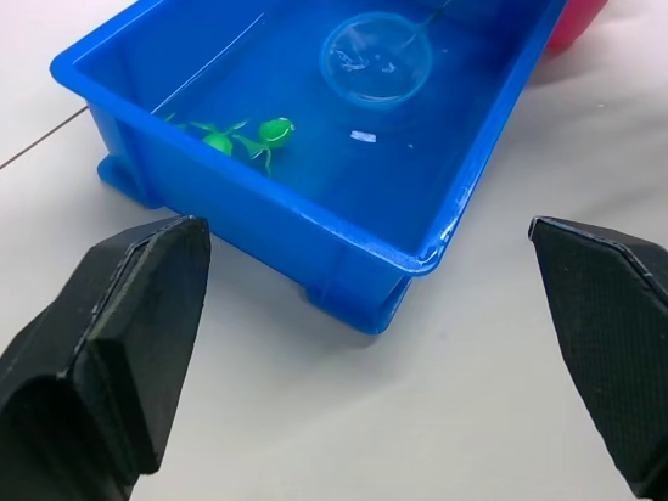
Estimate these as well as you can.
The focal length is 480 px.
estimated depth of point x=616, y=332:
2.7 inches
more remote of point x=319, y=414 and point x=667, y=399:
point x=319, y=414
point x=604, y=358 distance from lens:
2.9 inches
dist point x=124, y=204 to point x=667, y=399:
10.7 inches
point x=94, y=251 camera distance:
2.8 inches
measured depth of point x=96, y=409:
2.3 inches
